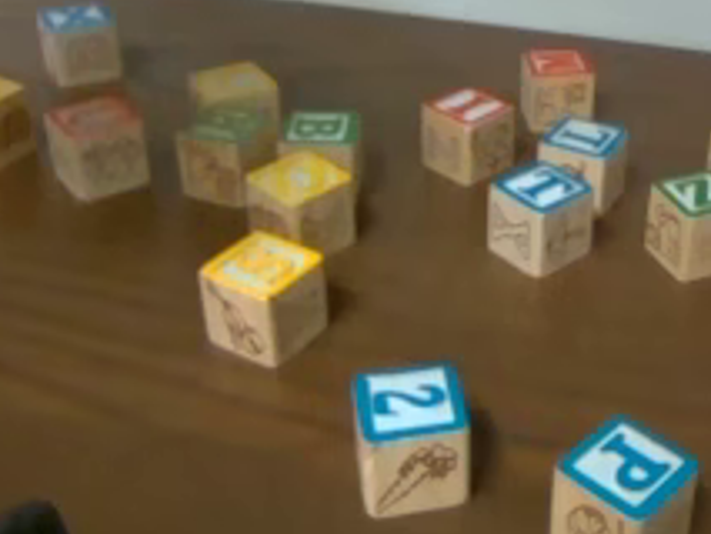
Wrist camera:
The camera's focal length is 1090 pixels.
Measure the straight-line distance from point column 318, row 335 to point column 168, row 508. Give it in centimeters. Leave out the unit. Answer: 8.5
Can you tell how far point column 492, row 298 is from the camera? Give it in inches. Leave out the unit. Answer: 16.1
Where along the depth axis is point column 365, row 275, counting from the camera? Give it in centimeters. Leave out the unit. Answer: 42.7
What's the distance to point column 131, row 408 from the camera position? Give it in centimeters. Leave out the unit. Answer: 37.4
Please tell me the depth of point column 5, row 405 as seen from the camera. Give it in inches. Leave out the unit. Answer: 15.0
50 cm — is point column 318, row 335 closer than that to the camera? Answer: Yes.
